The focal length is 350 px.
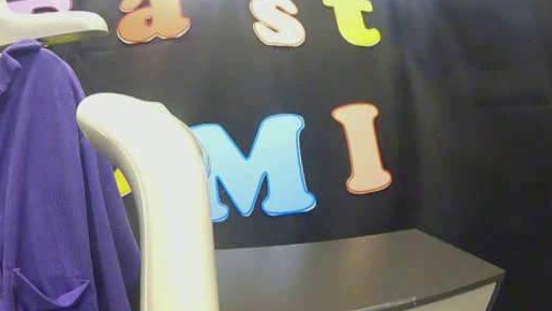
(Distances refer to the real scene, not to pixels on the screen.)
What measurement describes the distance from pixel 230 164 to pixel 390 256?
0.515 metres

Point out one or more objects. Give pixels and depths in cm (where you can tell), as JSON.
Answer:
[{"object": "purple jacket", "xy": [6, 232], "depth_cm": 32.2}, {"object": "cream garment steamer", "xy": [174, 264], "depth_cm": 11.7}, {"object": "white hanger", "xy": [6, 30]}, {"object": "dark-topped cabinet", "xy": [360, 281], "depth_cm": 50.6}]

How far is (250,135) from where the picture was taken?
0.967 meters

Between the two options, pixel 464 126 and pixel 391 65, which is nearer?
pixel 464 126

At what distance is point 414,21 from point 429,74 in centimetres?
24.4

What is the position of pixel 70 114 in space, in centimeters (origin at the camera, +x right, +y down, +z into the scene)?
(-25.4, -6.3, 38.4)

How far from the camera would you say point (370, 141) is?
3.437 ft

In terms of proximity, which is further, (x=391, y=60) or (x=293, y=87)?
(x=391, y=60)

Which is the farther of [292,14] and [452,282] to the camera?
[292,14]

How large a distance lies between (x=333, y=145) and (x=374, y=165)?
0.149 m

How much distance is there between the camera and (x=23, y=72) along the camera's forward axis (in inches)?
14.03

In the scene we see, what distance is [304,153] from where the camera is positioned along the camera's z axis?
0.993m

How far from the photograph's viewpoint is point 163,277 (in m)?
0.114

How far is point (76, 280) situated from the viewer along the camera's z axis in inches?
14.16

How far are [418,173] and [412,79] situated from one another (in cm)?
35.7

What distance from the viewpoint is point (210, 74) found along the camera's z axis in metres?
0.972

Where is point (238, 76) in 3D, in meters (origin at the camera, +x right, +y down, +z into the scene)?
(-0.100, -0.260, 0.989)

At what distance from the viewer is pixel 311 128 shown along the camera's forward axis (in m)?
1.010
